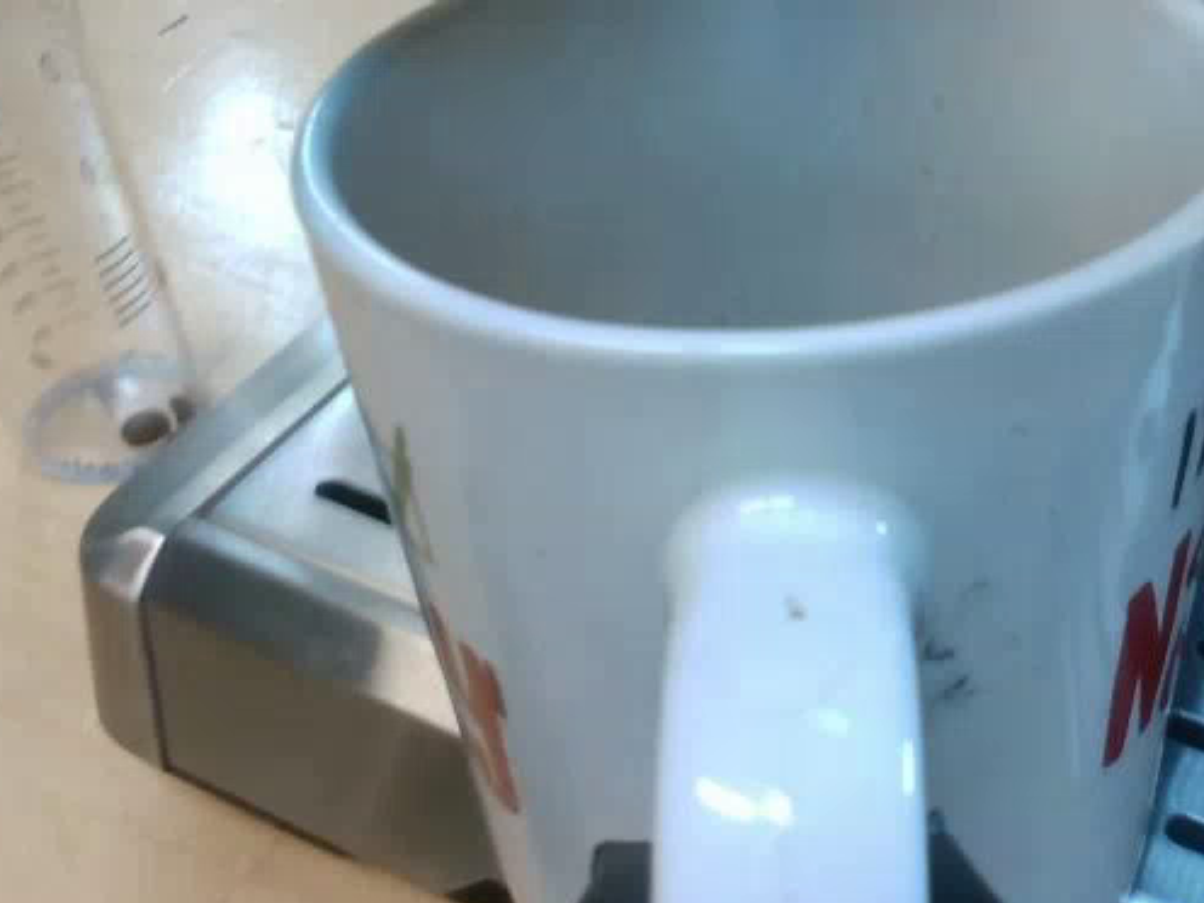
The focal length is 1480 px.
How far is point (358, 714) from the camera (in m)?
0.22
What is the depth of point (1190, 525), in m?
0.15
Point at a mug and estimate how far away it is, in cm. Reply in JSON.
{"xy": [792, 341], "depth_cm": 10.6}
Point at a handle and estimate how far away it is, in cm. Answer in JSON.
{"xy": [792, 875], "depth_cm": 8.7}
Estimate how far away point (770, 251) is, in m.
0.18
